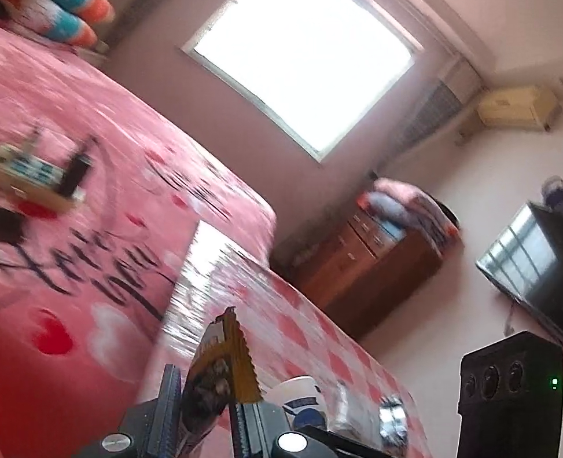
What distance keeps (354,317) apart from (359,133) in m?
1.503

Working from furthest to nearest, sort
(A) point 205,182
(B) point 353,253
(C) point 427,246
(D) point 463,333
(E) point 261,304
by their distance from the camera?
1. (B) point 353,253
2. (C) point 427,246
3. (D) point 463,333
4. (A) point 205,182
5. (E) point 261,304

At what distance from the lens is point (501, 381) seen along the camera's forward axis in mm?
164

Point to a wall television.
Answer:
(558,271)

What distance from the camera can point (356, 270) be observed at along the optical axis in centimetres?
189.4

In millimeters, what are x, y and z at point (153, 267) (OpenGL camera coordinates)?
(-203, -60, -537)

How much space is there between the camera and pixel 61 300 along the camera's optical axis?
32.5 cm

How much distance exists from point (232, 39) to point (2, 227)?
2.768 m

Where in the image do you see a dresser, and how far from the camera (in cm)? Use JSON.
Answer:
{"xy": [372, 267], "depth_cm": 180.2}

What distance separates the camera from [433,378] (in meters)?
1.266

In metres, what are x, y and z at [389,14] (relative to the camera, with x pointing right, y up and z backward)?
(0.954, 1.741, -2.420)

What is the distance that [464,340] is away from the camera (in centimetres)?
128.7

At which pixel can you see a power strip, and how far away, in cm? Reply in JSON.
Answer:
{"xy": [31, 174], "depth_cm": 44.3}

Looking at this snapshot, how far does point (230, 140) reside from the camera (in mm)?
2718

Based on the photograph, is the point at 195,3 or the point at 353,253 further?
the point at 195,3

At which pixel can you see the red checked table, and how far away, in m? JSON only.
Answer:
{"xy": [326, 336], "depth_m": 0.599}

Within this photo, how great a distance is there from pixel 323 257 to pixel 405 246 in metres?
0.764

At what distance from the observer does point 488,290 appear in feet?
4.529

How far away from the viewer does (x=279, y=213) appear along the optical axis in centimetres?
285.4

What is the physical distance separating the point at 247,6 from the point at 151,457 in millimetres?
3138

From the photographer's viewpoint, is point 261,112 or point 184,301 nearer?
point 184,301
